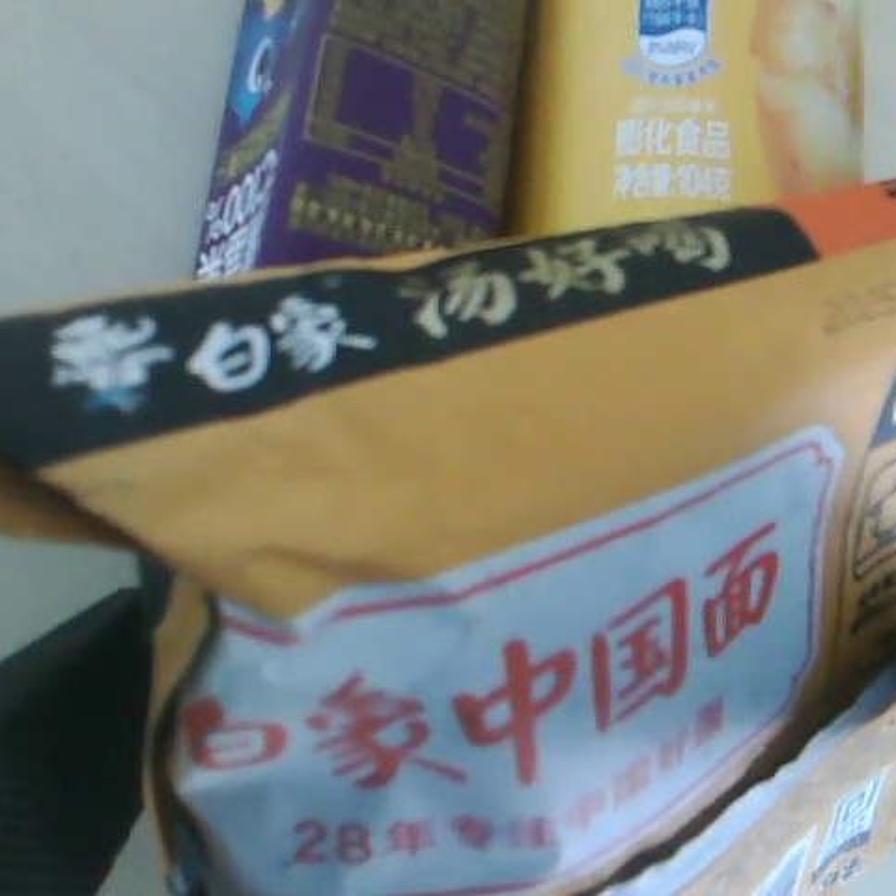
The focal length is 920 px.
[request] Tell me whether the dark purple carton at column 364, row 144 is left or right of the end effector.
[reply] left
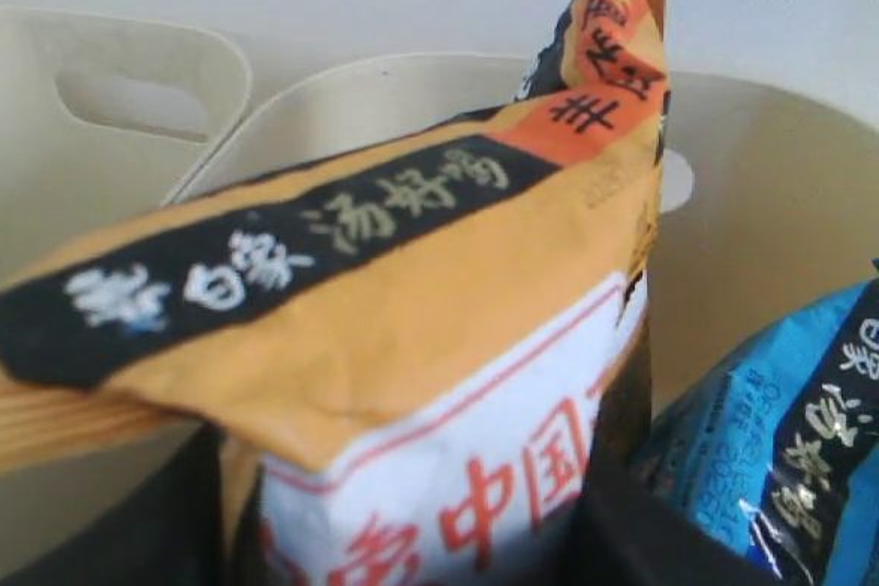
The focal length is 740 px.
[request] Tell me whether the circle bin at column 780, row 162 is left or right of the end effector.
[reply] right
